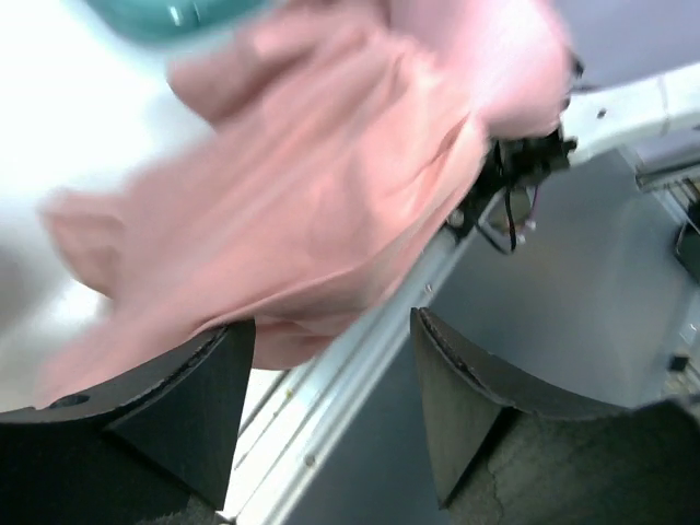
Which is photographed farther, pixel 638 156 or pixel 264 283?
pixel 638 156

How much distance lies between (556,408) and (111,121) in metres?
0.473

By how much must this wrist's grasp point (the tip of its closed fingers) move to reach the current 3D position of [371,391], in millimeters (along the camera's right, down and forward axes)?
(32, 123, 339)

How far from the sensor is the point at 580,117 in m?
0.429

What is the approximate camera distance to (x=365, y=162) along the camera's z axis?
4.75 inches

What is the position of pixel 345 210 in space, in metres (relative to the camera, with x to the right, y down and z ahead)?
(-0.001, -0.016, 0.121)

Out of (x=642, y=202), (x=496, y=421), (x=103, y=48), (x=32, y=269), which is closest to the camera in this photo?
(x=496, y=421)

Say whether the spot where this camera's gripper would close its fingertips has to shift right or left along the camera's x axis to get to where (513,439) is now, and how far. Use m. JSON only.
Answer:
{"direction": "right", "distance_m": 0.028}

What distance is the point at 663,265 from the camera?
2.392 feet

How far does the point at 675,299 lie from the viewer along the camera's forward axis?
2.391ft

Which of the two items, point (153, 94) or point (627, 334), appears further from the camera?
point (627, 334)

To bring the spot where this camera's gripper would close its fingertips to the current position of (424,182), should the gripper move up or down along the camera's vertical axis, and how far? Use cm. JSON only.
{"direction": "up", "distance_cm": 4.0}

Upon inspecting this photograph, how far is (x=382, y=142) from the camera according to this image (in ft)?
0.399

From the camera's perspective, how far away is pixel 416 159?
0.117 m

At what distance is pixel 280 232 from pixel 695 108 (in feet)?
1.457

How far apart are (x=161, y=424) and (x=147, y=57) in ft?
1.554

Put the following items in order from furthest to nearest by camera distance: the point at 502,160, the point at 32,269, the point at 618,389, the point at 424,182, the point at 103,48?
1. the point at 618,389
2. the point at 502,160
3. the point at 103,48
4. the point at 32,269
5. the point at 424,182

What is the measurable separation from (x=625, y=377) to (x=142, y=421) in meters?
0.759

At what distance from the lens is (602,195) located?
69.1 centimetres

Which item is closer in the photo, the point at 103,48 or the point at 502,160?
the point at 103,48

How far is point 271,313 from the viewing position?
0.132 metres

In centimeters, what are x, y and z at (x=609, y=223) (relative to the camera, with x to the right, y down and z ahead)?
(42.3, -7.1, 68.8)

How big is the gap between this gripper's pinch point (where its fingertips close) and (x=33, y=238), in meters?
0.364

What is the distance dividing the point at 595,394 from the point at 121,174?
26.81 inches

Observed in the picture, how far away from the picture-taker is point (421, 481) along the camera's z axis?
0.497m

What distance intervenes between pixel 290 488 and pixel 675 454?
464 mm

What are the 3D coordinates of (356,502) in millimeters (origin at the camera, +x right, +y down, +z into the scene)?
(9, 255, 463)
